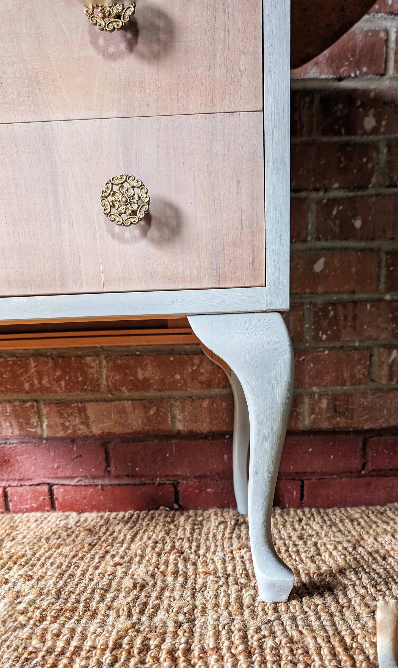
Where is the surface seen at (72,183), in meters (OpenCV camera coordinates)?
(-0.13, -0.16, 0.44)

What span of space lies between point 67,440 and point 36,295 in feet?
1.67

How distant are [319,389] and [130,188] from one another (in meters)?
0.61

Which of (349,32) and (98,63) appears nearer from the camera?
(98,63)

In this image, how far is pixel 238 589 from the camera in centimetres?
55

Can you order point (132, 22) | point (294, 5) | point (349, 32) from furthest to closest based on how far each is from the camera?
1. point (349, 32)
2. point (294, 5)
3. point (132, 22)

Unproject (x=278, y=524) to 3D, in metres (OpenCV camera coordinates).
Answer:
(0.15, 0.36, 0.78)

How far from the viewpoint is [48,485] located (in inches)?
34.8

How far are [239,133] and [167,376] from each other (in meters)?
0.54

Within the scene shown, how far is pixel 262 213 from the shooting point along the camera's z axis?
1.45ft

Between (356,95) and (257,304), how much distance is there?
0.61 m

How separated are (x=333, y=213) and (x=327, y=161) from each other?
0.10m

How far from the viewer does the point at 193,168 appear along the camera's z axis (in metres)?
0.43

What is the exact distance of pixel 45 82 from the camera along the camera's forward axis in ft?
1.40

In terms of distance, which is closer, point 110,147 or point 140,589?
point 110,147

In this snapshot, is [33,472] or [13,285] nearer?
[13,285]

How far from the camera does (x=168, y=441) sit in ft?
2.89

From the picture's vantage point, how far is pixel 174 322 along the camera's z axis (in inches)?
25.1

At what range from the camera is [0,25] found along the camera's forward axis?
1.37ft

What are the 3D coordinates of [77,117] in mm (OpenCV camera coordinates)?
(-126, -224, 428)

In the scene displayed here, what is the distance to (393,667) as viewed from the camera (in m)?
0.40

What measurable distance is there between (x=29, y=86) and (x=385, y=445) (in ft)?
2.87

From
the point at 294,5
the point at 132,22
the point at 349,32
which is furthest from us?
the point at 349,32
